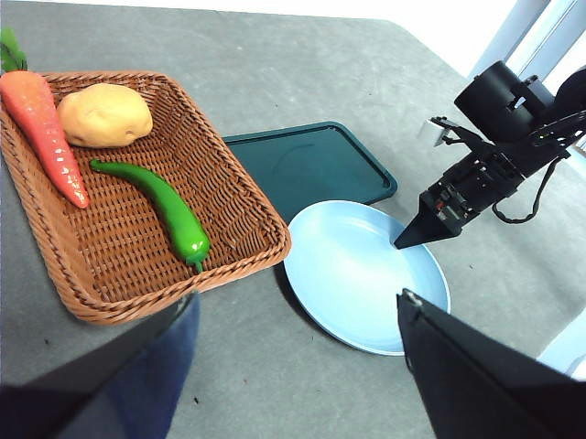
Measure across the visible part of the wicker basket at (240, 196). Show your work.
True size ≈ 20.4 cm
Edge pixels: (28, 222), (225, 143)
Size in the image = √((225 − 28)² + (222 − 143)²) = 212 px
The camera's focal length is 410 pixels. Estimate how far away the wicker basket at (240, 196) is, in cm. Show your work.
Distance = focal length × true size / size in the image = 410 × 20.4 / 212 = 39.5 cm
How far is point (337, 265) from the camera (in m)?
0.471
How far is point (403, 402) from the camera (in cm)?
39.0
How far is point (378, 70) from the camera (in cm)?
86.6
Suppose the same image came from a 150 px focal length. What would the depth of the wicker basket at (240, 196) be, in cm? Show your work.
Distance = focal length × true size / size in the image = 150 × 20.4 / 212 = 14.4 cm
